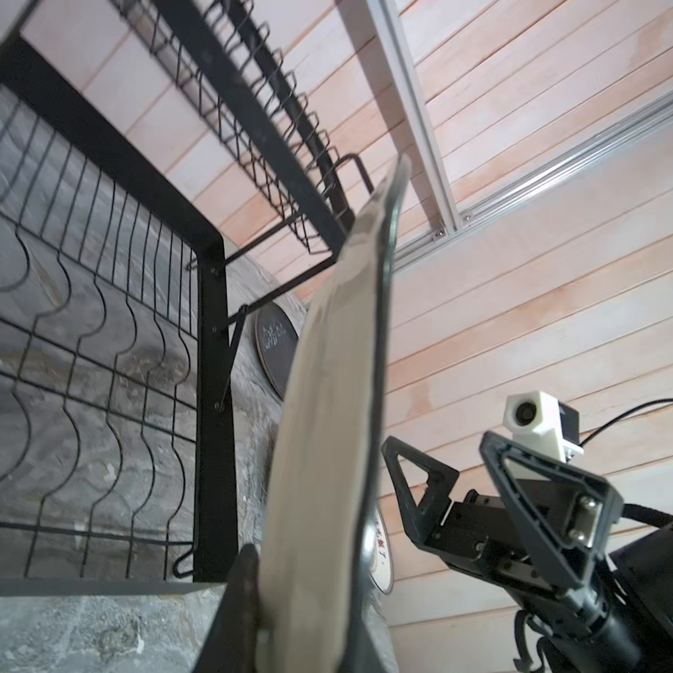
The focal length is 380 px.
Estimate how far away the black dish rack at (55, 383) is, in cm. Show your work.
Physical size ≈ 42.7 cm
Opposite edges: (51, 67), (58, 594)
Size in the image = √((58 - 51)² + (594 - 67)²) = 527 px
Depth = focal length · physical size / size in the image = 380 · 42.7 / 527 = 30.8 cm
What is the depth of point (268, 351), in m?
0.64
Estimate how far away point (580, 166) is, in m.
0.74
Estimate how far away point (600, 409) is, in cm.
62.8
